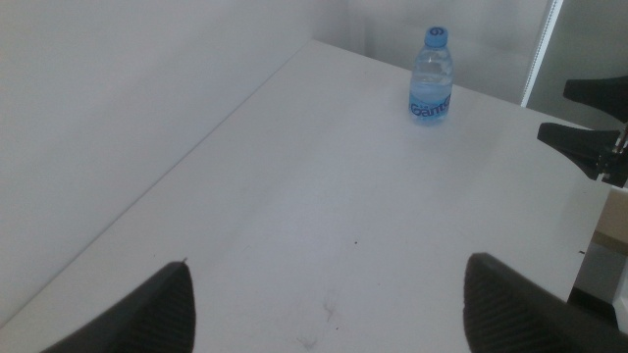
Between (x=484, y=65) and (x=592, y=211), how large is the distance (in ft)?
1.27

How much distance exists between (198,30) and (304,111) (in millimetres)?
228

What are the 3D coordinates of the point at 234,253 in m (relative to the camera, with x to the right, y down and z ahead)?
(-0.118, 0.114, 0.660)

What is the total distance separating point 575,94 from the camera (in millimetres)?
488

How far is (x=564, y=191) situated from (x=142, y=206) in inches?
25.26

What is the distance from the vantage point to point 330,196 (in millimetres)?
687

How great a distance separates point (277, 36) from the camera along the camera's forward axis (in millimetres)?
843

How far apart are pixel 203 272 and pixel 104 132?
0.24 m

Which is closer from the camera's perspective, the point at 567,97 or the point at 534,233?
the point at 567,97

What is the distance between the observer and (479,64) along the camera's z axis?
88.5 centimetres

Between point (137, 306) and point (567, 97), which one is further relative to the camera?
point (567, 97)

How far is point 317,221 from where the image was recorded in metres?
0.67

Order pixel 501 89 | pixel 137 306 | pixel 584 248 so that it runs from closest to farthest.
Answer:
1. pixel 137 306
2. pixel 584 248
3. pixel 501 89

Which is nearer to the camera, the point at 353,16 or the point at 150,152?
the point at 150,152

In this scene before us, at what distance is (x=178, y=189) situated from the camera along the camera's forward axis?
0.75 metres

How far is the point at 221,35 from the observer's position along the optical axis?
729 millimetres

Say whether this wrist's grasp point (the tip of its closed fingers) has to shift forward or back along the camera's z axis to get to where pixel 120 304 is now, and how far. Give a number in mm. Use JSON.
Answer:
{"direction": "back", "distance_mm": 26}

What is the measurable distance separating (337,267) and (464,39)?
1.751 ft

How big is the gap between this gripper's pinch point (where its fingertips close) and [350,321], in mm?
465

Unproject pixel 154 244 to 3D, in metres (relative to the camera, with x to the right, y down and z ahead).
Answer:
(-0.245, 0.105, 0.688)

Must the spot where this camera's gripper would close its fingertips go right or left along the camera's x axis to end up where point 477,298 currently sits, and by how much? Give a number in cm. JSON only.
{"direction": "right", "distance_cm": 3.6}

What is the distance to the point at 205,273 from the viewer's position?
0.65 m

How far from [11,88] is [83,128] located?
0.11 meters

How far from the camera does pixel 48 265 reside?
644 millimetres

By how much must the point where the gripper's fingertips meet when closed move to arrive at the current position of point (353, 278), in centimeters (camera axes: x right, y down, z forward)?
(4.9, 10.6, 47.5)

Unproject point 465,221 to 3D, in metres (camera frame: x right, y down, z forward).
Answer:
(0.211, 0.062, 0.619)

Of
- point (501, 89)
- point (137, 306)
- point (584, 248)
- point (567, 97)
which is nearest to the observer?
point (137, 306)
